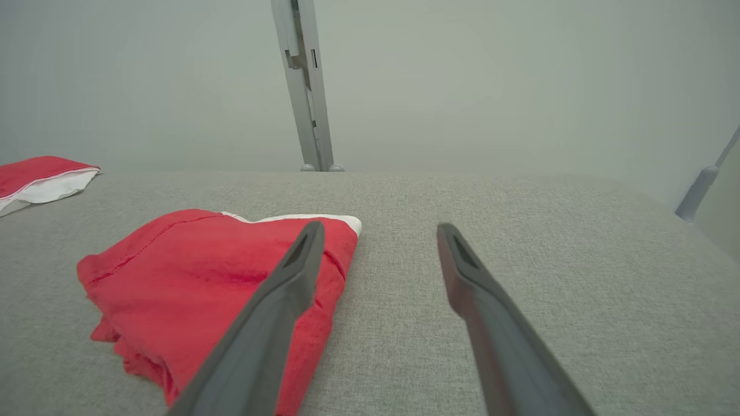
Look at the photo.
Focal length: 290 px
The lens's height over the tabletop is 7.3 inches.
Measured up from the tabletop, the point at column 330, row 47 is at 5.2 inches.
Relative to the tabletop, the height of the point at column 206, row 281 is 1.8 inches.
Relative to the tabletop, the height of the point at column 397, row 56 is 4.5 inches.
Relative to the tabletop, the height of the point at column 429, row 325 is 0.0 inches.
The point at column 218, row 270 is 1.9 inches above the tabletop.
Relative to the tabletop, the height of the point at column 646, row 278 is 0.0 inches.
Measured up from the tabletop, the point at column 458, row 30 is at 6.2 inches.
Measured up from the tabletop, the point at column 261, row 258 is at 2.0 inches.
